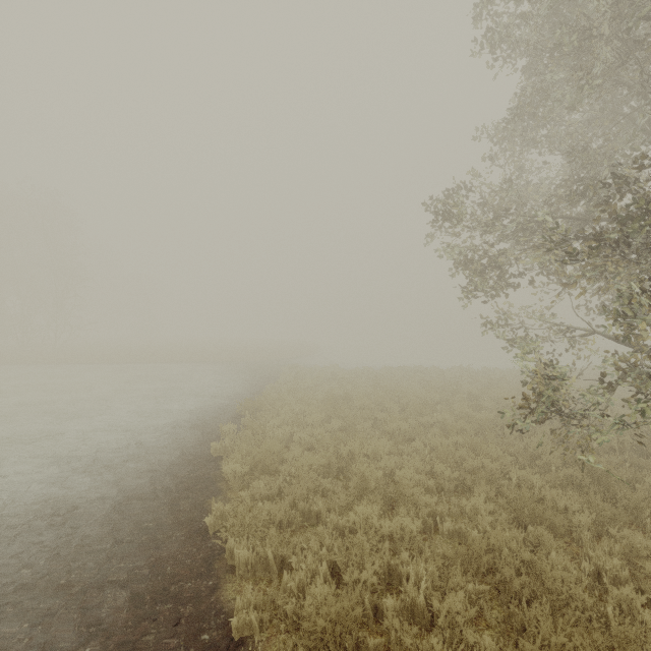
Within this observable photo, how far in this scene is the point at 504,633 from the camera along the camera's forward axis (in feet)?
11.3

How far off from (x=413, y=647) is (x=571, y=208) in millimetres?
10547

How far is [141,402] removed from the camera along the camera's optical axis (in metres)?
13.6

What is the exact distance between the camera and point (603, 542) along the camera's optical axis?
14.9 ft

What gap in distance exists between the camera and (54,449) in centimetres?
843

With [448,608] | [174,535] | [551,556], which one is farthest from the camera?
[174,535]

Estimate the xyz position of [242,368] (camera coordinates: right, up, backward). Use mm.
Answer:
(-6113, -3188, -24000)

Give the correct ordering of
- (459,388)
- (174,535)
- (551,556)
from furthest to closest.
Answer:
(459,388) → (174,535) → (551,556)

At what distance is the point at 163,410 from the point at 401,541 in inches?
409

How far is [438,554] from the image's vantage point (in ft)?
14.2

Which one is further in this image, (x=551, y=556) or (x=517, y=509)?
(x=517, y=509)

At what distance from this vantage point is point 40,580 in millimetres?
4094

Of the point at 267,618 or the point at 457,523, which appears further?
the point at 457,523

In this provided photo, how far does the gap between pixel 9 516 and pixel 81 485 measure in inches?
44.4

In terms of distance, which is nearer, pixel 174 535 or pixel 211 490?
pixel 174 535

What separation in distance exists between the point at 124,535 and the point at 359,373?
585 inches

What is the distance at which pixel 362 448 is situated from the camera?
7.07 m

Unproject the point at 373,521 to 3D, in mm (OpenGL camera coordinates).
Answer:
(664, -2693, -4477)

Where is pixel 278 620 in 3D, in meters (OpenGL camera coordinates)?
(-0.50, -3.11, -3.43)

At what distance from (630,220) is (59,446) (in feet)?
43.5

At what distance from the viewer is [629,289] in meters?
5.54
